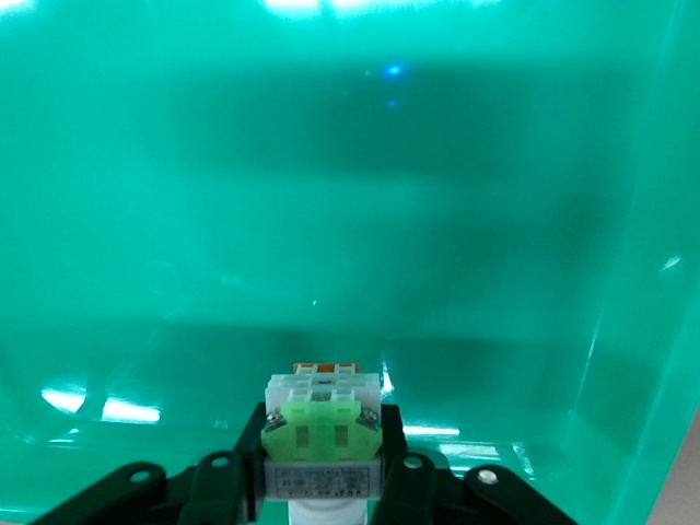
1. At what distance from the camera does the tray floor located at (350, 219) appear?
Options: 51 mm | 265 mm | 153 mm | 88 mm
153 mm
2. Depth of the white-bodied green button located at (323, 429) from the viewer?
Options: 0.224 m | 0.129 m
0.129 m
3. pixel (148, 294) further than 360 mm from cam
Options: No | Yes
No
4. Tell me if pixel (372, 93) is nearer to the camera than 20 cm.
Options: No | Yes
Yes
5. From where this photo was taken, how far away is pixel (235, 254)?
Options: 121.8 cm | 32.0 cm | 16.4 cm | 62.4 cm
16.4 cm
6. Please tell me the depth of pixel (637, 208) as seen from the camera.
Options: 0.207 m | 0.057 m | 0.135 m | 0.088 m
0.135 m
